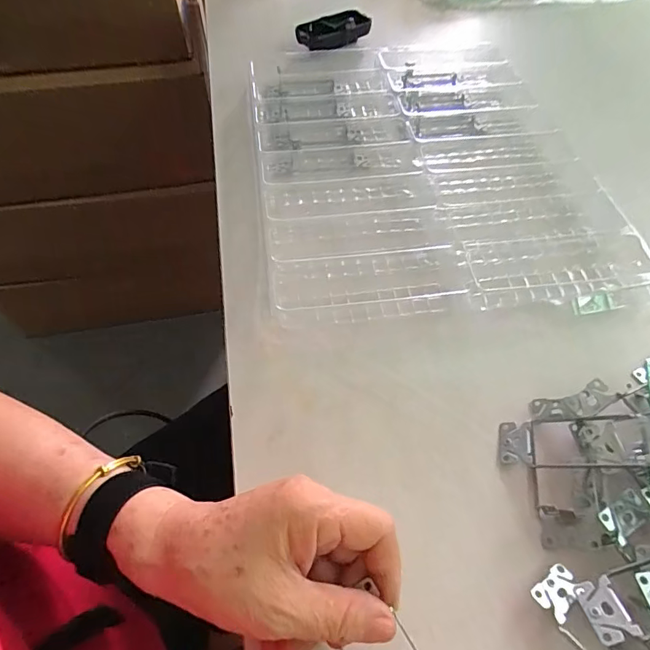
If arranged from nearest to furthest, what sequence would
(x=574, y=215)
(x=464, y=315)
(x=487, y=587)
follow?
1. (x=487, y=587)
2. (x=464, y=315)
3. (x=574, y=215)

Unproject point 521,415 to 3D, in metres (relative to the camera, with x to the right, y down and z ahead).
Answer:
(0.151, 0.070, 0.336)

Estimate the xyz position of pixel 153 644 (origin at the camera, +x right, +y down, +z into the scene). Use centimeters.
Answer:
(-12.6, 23.5, 32.4)

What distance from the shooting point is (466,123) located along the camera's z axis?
0.542 m

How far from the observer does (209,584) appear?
21.3 cm

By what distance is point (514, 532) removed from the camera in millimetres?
285

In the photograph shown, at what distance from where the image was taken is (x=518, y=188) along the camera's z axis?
18.80 inches

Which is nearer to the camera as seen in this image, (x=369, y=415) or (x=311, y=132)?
(x=369, y=415)

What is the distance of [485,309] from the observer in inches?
15.31

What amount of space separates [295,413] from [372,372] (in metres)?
0.069

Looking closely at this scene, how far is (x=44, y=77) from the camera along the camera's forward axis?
794 mm

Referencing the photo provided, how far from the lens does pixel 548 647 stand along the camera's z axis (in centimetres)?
24.7

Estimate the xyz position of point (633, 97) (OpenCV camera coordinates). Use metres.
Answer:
(0.412, -0.303, 0.596)

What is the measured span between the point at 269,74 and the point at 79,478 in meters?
0.533

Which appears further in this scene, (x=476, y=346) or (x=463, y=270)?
(x=463, y=270)

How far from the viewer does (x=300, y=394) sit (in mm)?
342

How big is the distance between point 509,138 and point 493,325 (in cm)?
25.5

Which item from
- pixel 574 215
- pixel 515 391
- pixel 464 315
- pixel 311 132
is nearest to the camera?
pixel 515 391

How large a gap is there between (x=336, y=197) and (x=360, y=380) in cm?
21.3

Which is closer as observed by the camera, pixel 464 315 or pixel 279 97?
pixel 464 315

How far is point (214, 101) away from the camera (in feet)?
2.055

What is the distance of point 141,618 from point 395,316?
0.303 m

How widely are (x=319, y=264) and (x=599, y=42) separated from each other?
748mm
